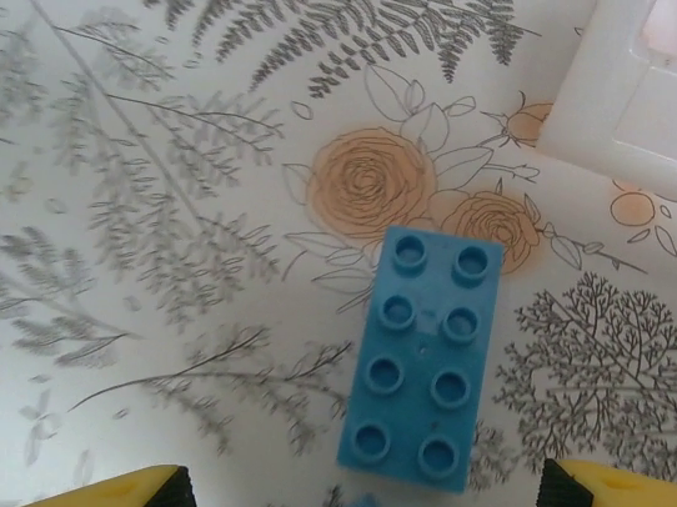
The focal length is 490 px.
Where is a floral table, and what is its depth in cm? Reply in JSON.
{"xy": [145, 187], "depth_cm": 16.3}
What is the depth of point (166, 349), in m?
0.149
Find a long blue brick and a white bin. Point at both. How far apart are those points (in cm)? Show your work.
Long blue brick: at (422, 359), depth ≈ 12.2 cm
White bin: at (657, 113), depth ≈ 11.0 cm
Gap in the image plane ≈ 7.8 cm
Depth gap = 12.2 - 11.0 = 1.2 cm
Distance = sqrt(gap in the image plane^2 + depth gap^2) = sqrt(7.8^2 + 1.2^2) = 7.9 cm
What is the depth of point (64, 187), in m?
0.167
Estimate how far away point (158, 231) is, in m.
0.159
